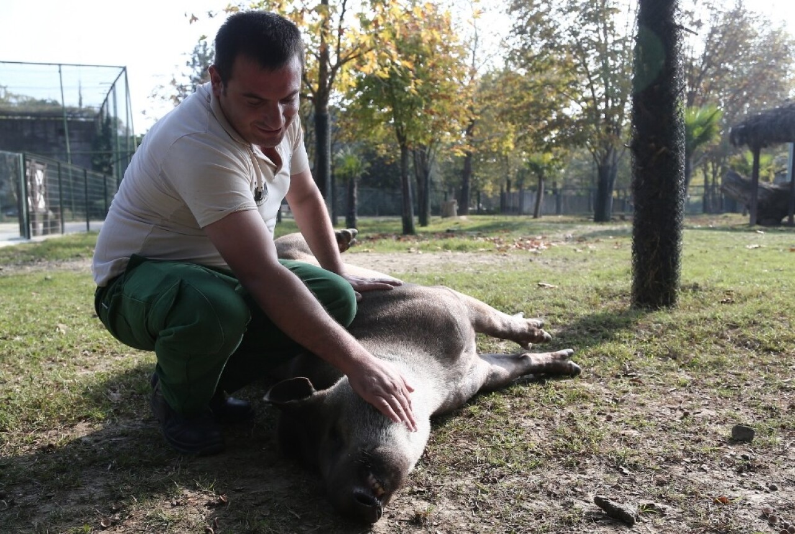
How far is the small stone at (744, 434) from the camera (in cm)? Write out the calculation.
Endpoints: (731, 433), (755, 433)
Actual size ≈ 10.6 cm
Apparent size = 755 − 731 = 24 px
Focal length ≈ 670 px
Distance from the camera = focal length × actual size ÷ apparent size = 670 × 10.6 ÷ 24 = 295.9 cm
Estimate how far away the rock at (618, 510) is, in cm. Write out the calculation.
Endpoints: (593, 499), (636, 518)
Actual size ≈ 16.6 cm
Apparent size = √((636 − 593)² + (518 − 499)²) = 47 px
Distance from the camera = focal length × actual size ÷ apparent size = 670 × 16.6 ÷ 47 = 236.6 cm
